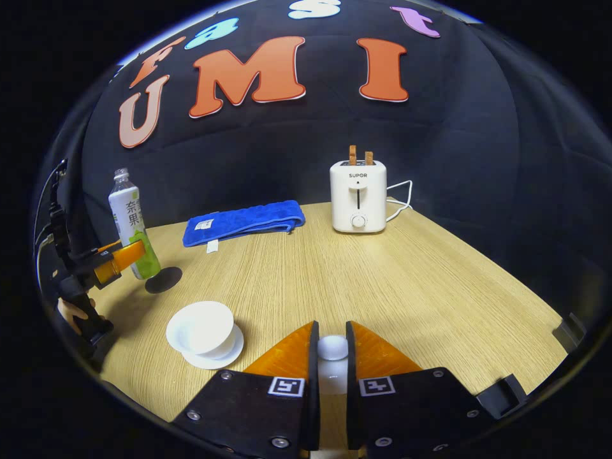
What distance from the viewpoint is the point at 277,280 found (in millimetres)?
331

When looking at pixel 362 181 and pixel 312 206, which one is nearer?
pixel 362 181

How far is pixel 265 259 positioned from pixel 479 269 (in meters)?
0.410

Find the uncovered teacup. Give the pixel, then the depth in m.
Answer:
(200, 327), 0.171 m

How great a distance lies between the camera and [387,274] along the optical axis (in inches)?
11.90

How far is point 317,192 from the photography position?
2.255 ft

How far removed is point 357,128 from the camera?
56.7 centimetres

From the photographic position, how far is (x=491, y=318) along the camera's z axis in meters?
0.153

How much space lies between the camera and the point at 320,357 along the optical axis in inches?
4.07

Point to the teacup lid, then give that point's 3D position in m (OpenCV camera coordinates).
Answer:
[333, 349], at (0.015, 0.087, 0.108)

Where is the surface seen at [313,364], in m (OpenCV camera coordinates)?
(0.001, 0.082, 0.087)

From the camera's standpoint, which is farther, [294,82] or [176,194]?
[176,194]

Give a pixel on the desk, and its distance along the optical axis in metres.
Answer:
[366, 274], 0.313 metres

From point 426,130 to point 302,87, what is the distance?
461 mm

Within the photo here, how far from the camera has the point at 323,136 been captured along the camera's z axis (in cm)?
58.0

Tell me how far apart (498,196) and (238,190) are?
934mm

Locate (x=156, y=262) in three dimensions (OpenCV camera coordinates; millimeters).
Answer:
(-277, 65, 294)

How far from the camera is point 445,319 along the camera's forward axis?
185 mm

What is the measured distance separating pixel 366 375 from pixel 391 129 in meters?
0.725

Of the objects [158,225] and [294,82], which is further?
[158,225]
